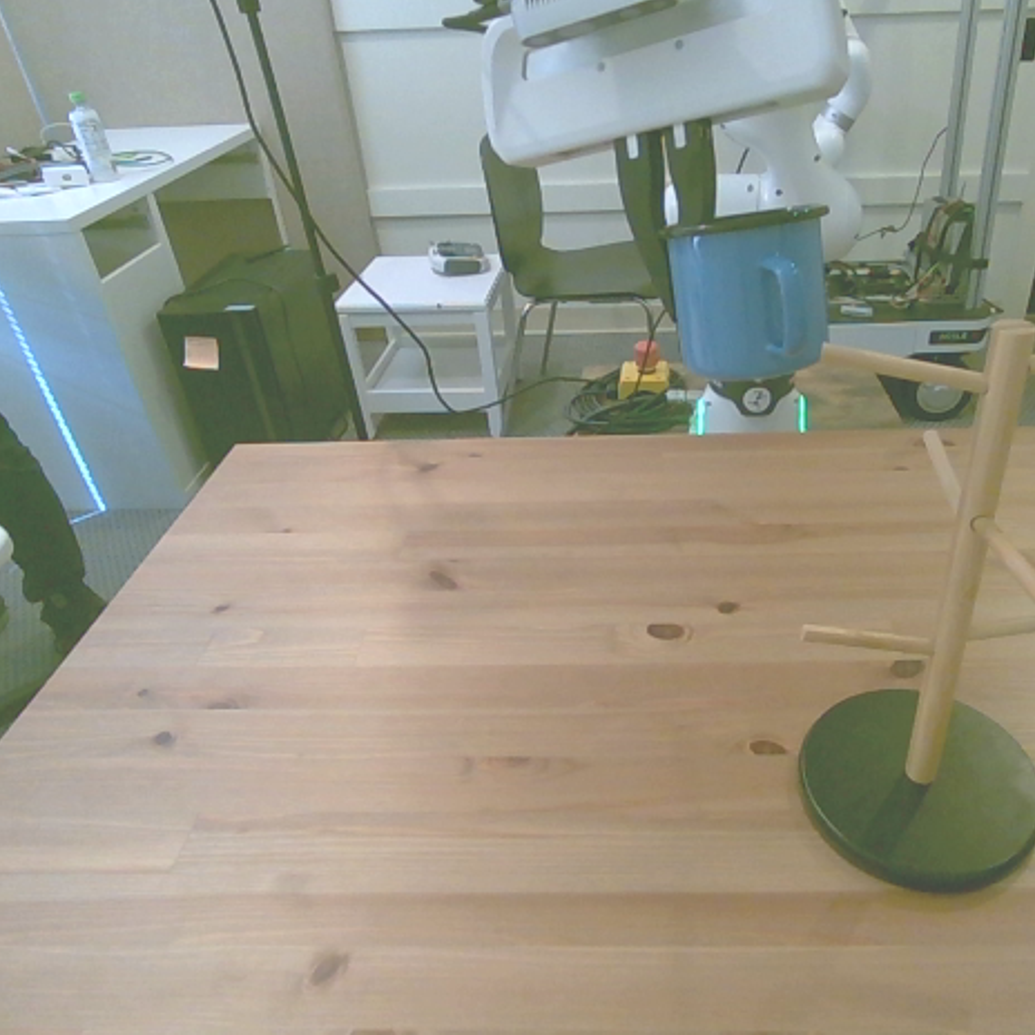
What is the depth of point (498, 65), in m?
0.482
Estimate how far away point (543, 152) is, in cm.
49.0
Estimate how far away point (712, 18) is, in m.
0.431
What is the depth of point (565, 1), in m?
0.452
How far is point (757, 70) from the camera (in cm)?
42.5
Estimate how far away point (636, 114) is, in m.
0.457
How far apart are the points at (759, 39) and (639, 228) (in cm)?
11.0
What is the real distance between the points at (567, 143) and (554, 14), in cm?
6.3
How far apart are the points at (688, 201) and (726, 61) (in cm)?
6.9
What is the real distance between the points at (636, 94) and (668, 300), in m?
0.106
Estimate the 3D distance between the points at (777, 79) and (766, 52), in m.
0.014
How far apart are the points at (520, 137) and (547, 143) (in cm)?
1.8
